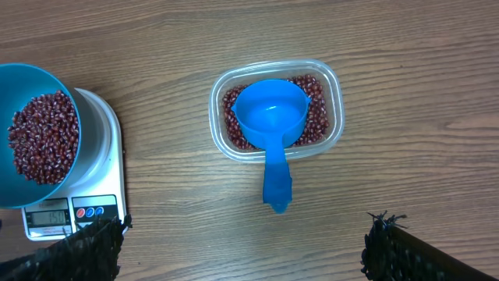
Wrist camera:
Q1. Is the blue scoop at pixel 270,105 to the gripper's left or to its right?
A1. right

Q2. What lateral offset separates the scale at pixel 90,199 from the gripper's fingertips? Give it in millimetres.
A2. left by 230 mm

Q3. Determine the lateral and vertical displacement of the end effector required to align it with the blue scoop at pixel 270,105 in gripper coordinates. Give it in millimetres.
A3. right by 29 mm, then down by 27 mm

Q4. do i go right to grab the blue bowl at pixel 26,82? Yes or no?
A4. no

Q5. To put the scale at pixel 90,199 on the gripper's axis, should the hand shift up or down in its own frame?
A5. down

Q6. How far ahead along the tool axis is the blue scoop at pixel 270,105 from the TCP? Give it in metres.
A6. 0.249 m

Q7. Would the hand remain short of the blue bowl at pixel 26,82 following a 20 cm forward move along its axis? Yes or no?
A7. yes

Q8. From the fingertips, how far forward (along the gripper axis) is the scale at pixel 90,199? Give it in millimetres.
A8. 223 mm

